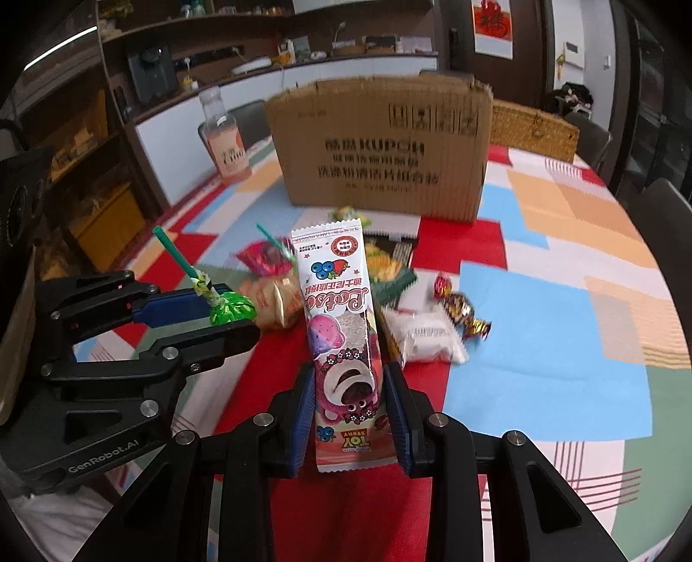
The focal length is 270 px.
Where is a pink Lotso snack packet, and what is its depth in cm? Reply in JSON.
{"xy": [354, 435], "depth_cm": 10.2}
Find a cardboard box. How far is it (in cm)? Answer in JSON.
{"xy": [380, 143], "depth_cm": 22.6}
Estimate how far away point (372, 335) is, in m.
0.114
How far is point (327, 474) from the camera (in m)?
0.139
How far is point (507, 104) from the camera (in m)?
0.404
